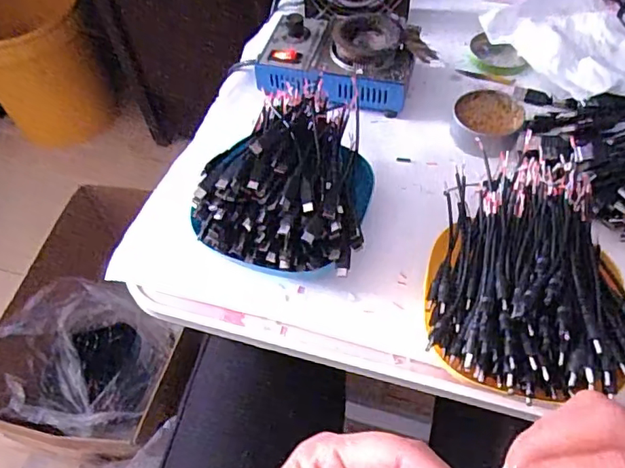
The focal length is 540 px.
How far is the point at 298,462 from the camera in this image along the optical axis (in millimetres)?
224

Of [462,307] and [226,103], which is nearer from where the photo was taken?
[462,307]

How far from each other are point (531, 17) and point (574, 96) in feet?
0.396

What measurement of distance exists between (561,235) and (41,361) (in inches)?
28.47

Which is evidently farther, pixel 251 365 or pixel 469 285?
pixel 251 365

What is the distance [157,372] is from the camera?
69.6 centimetres

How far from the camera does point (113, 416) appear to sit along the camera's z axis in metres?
0.669

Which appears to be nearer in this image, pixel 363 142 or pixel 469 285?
pixel 469 285

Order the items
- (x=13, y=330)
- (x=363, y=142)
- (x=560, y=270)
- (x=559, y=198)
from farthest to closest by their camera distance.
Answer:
(x=13, y=330)
(x=363, y=142)
(x=559, y=198)
(x=560, y=270)

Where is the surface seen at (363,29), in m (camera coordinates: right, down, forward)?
(0.049, -0.198, 0.525)

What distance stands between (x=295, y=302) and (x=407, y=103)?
25.5cm

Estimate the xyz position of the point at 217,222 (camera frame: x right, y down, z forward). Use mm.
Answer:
(-71, -8, 406)

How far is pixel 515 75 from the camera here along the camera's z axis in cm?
55.6

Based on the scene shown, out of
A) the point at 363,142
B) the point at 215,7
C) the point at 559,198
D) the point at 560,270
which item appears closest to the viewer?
the point at 560,270

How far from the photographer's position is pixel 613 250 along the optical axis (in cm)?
43.2

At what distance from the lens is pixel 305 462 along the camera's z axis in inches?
8.75

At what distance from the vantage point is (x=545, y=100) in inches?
21.01

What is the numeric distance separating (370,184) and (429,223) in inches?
2.42

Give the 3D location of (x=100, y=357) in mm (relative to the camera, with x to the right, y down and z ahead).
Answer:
(-345, 201, 882)

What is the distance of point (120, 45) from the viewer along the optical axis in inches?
42.15

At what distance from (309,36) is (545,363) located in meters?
0.385

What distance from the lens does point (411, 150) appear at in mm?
512
